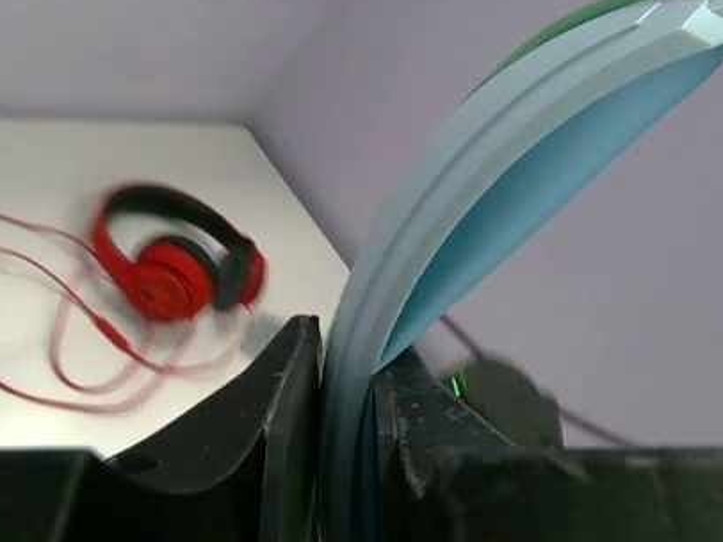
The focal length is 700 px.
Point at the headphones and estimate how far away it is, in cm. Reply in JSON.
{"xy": [173, 280], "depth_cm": 65.1}
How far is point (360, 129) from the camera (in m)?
0.949
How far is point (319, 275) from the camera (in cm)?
92.1
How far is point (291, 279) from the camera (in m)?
0.880
